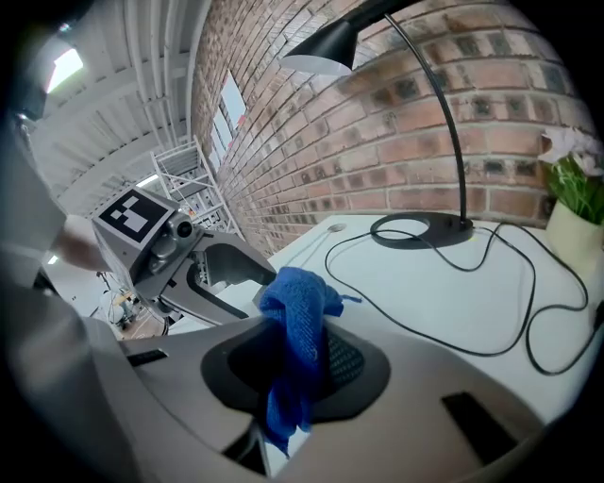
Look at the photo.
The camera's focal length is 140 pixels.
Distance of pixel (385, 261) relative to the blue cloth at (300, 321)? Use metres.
Around 0.202 metres.
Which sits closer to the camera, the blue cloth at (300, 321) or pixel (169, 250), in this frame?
the blue cloth at (300, 321)
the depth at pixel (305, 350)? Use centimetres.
Maybe 6.7 centimetres.
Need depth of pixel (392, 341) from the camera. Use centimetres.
The camera is 11.3 centimetres from pixel (392, 341).
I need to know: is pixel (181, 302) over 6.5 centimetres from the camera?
yes
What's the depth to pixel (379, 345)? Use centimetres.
Depth: 11.4 centimetres.
